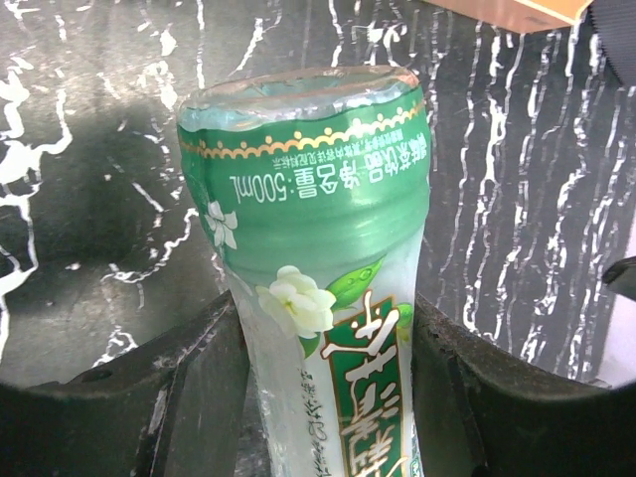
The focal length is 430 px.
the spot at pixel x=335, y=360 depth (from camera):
4.0 inches
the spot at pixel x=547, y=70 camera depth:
14.8 inches
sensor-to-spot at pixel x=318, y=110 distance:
3.2 inches
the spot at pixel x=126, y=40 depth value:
6.9 inches
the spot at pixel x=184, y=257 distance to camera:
8.2 inches
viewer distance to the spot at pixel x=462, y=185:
13.0 inches
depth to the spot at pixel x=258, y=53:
8.3 inches
